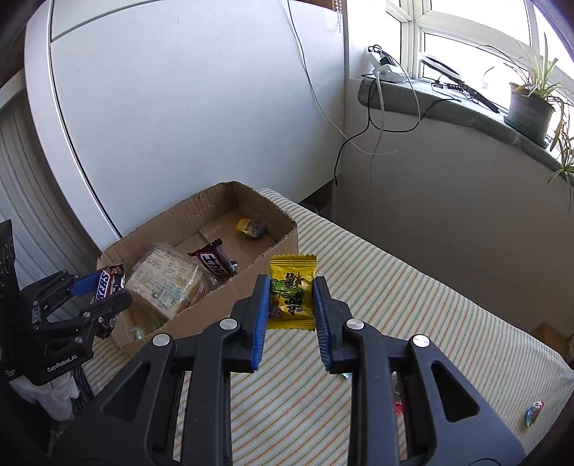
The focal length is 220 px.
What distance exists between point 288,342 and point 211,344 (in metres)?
0.179

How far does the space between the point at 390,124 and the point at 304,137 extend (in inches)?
8.78

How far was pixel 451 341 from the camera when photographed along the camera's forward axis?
0.606 feet

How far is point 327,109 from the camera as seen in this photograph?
50.5cm

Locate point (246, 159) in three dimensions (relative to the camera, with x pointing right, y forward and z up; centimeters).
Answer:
(-8.0, 40.8, 12.9)

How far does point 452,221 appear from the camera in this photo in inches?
18.24

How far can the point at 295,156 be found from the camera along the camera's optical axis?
50.6cm

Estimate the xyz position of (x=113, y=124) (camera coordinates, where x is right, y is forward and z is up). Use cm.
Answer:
(-23.0, 20.0, 13.4)

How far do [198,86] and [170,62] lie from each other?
62 millimetres

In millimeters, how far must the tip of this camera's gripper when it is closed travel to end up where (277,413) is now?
149

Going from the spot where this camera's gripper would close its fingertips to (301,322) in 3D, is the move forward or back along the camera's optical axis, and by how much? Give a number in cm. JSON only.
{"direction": "back", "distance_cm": 2.2}

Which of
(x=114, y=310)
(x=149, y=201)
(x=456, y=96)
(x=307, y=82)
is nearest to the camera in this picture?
(x=114, y=310)

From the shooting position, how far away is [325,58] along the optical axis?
411 mm

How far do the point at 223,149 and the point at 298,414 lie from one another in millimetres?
396

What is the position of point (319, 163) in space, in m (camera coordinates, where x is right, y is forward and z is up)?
(0.088, 0.591, 0.173)

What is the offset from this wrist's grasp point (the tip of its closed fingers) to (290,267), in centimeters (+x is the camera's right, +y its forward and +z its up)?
(0.0, -0.2, 1.2)

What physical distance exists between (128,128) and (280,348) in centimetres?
33.6

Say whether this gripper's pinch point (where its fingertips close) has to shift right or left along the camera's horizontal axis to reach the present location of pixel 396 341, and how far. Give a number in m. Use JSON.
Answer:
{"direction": "right", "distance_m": 0.040}

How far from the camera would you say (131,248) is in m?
0.274

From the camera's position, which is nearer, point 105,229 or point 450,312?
point 450,312

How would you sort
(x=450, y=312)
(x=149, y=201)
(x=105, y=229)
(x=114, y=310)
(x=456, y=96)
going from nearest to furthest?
(x=114, y=310)
(x=450, y=312)
(x=105, y=229)
(x=149, y=201)
(x=456, y=96)

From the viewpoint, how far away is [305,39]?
1.129 feet

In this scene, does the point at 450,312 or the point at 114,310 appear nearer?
the point at 114,310

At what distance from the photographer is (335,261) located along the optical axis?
0.295 metres

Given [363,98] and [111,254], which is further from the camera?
[363,98]

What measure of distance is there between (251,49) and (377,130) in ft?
1.203

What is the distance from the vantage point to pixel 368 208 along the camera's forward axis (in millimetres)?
645
